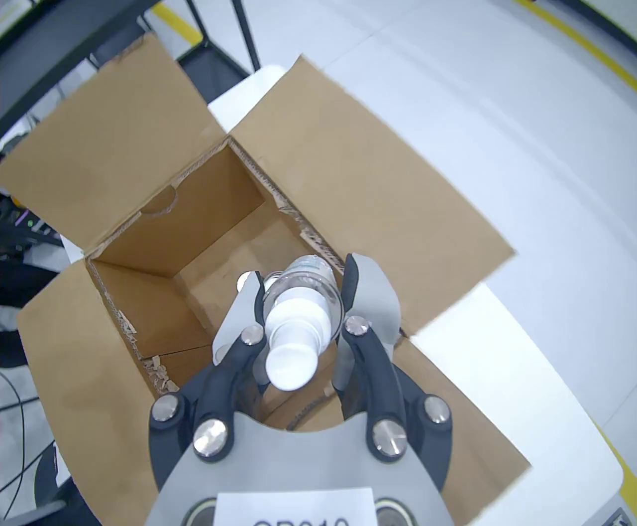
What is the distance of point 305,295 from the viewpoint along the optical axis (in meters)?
0.101

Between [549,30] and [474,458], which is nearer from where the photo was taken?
[474,458]

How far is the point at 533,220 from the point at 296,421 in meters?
1.232

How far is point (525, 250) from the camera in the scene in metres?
0.943

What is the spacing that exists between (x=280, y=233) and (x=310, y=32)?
159.5 cm

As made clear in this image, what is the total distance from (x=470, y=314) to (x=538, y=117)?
4.392 feet

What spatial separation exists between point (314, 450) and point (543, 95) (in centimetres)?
176.9

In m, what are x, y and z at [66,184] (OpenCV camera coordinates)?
(-0.270, -0.084, 0.246)

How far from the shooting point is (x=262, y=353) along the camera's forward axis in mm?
87

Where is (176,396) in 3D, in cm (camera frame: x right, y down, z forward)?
(-4.1, 4.0, 7.0)

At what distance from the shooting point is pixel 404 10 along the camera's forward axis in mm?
1326

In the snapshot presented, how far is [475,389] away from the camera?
0.344 metres

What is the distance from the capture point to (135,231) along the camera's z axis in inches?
11.79

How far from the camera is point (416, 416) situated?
66mm

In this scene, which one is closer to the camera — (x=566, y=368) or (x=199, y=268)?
(x=199, y=268)

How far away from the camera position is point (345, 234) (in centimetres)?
23.7

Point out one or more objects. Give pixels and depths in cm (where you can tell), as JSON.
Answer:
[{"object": "clear bottle", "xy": [294, 318]}, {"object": "box", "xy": [425, 246], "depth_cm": 21.8}]

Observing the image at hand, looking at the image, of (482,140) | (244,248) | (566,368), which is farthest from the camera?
(482,140)
